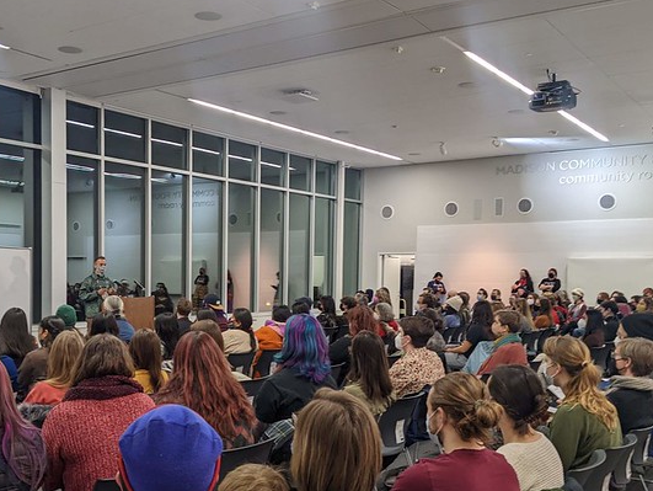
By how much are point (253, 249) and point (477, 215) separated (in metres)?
5.76

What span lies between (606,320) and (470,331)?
435cm

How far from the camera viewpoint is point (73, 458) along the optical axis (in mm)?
2570

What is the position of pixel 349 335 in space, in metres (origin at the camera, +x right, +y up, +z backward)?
(0.19, -0.75, -5.79)

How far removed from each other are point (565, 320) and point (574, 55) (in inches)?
171

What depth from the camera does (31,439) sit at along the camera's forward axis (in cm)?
242

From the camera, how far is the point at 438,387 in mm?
2303

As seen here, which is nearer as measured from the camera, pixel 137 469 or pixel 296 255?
pixel 137 469

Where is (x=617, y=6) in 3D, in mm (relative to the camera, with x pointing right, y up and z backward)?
(2914, 2389, -7495)

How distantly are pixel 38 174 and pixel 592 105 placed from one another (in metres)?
8.91

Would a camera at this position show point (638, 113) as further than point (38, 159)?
Yes

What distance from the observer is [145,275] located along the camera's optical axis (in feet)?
41.3

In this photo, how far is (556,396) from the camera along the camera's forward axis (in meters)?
4.24

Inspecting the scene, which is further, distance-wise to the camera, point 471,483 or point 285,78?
point 285,78

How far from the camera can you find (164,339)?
5862 millimetres

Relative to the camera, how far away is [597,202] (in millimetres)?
16087

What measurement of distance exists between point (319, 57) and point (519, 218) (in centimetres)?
939

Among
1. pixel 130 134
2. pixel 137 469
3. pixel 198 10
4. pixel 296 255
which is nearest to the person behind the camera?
pixel 137 469

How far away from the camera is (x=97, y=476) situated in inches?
101

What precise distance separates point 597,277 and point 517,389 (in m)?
13.9

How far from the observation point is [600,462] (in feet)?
10.2

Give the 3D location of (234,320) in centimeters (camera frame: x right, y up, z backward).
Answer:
(-94, -76, -700)

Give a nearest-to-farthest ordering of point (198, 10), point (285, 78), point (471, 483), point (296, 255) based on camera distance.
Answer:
point (471, 483), point (198, 10), point (285, 78), point (296, 255)
